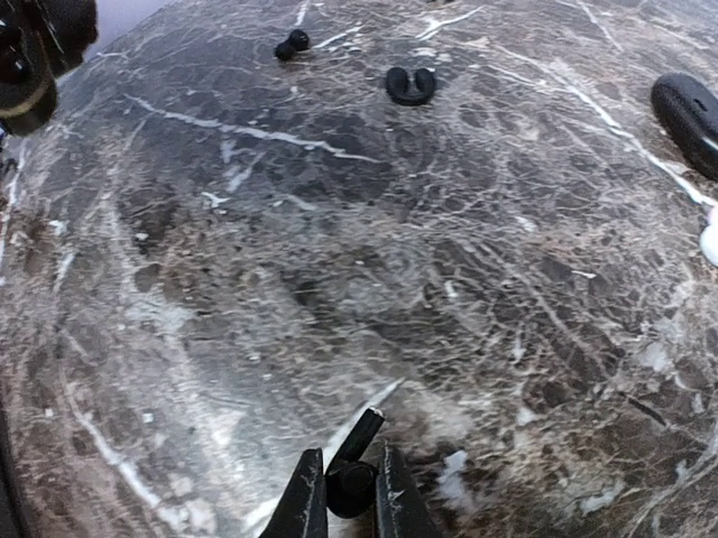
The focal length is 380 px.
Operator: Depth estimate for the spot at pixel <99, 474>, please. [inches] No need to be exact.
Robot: 5 inches
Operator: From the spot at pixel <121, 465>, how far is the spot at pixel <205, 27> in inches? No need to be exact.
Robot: 15 inches
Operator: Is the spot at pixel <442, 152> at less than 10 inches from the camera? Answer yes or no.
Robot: yes
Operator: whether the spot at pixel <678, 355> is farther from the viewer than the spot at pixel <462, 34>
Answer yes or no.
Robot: no
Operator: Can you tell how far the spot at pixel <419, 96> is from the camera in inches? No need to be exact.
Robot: 7 inches
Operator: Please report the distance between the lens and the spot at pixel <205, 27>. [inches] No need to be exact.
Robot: 13 inches
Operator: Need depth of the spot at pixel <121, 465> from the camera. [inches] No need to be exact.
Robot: 5 inches
